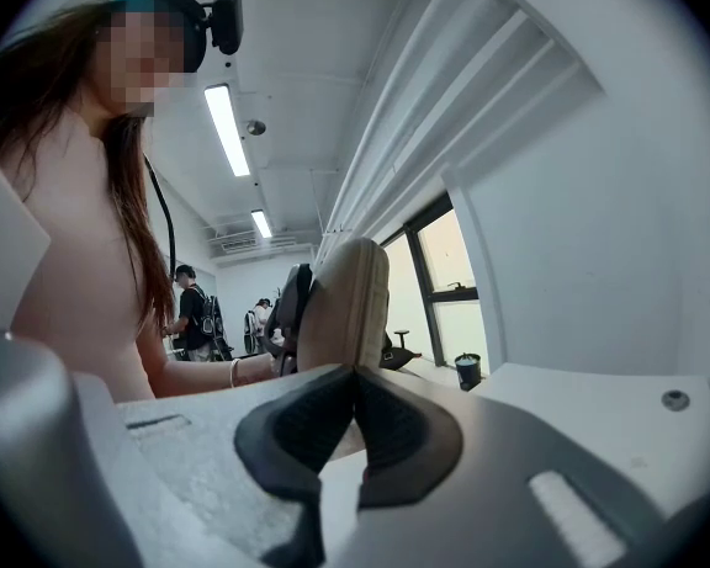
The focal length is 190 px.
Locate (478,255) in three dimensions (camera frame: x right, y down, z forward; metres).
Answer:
(0.750, -0.165, 0.996)

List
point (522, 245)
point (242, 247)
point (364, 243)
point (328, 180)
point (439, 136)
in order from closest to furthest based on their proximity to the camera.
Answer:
point (364, 243)
point (522, 245)
point (439, 136)
point (328, 180)
point (242, 247)

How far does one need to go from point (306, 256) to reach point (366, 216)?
11.819 feet

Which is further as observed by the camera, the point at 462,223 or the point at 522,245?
the point at 462,223

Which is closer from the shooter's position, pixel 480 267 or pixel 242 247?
pixel 480 267

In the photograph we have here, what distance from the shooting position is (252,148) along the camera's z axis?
6.709ft

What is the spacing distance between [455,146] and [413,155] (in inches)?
12.86

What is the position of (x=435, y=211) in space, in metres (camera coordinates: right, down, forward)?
(0.772, -0.689, 1.614)

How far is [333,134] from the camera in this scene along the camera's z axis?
2163 millimetres

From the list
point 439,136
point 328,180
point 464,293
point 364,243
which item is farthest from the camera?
point 328,180

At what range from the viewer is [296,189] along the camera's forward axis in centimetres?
327.8

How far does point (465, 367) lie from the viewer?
1.344 m

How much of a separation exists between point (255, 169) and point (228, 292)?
3.442 m

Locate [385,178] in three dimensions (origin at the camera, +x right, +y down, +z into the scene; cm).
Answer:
(27.3, -95.5, 151.7)

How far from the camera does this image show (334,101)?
1.624 m

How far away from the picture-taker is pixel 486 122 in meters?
0.684

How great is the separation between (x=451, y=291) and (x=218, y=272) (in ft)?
18.022

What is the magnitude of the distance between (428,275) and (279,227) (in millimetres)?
4258

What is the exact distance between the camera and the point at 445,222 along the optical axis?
5.124 ft

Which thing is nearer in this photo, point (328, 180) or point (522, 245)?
point (522, 245)

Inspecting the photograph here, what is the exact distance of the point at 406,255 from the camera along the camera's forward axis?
2349 mm

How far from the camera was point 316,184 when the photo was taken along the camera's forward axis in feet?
10.661

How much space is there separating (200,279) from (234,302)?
3.736 feet
